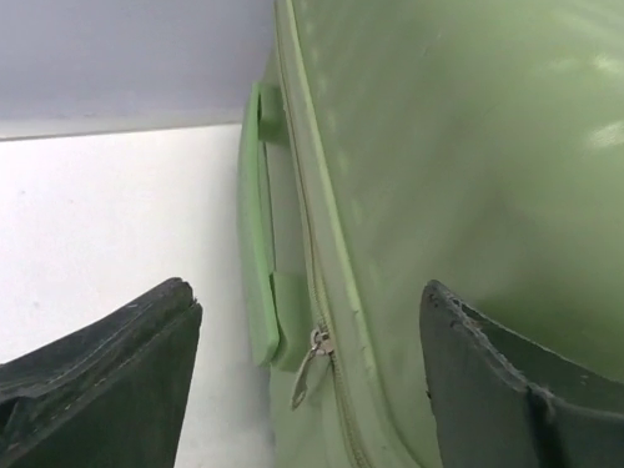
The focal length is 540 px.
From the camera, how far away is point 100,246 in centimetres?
35.6

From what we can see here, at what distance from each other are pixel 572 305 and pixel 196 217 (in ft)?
1.03

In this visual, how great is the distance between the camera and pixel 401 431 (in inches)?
6.48

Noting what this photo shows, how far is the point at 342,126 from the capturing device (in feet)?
0.78

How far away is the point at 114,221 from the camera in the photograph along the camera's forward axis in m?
0.37

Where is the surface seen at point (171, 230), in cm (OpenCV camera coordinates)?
(-9.9, -0.3, 38.6)

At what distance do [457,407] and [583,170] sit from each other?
6.8cm

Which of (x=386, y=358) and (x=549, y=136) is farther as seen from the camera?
(x=386, y=358)

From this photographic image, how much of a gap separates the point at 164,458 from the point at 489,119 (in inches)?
4.82

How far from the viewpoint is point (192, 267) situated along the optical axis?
36.8 centimetres

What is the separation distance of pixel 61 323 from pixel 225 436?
114mm

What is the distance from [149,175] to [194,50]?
0.402 ft

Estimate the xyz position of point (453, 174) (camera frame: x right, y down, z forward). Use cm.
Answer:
(4.3, -1.8, 16.2)

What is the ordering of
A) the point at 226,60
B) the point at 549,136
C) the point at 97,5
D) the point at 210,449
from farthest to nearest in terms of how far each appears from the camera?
the point at 226,60
the point at 97,5
the point at 210,449
the point at 549,136

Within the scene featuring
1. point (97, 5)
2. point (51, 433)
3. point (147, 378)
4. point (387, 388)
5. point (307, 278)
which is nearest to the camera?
point (51, 433)

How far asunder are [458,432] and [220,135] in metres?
0.41

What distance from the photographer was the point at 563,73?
0.15 m

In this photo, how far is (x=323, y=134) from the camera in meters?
0.25

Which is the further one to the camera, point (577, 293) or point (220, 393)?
point (220, 393)

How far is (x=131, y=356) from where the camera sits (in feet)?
0.33

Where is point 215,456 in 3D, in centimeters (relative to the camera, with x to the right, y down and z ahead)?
(-5.1, 11.8, 28.9)

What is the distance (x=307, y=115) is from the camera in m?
0.26

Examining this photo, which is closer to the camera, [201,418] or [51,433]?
[51,433]
